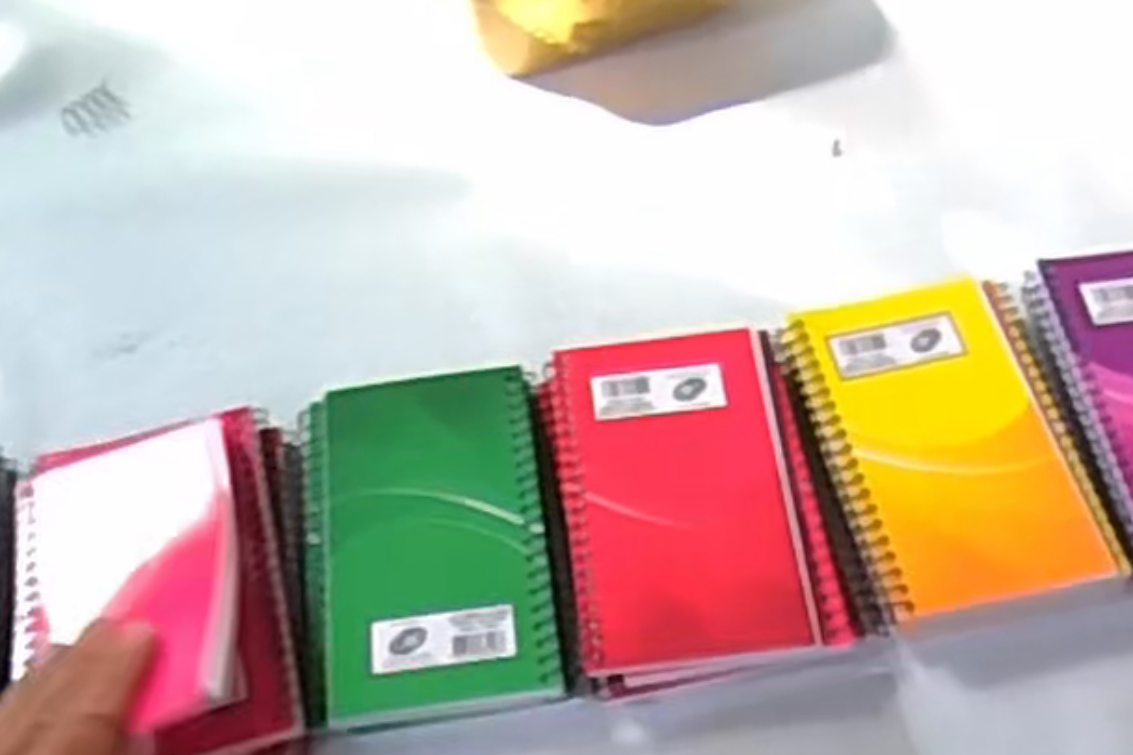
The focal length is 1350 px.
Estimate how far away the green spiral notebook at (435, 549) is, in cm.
50.2
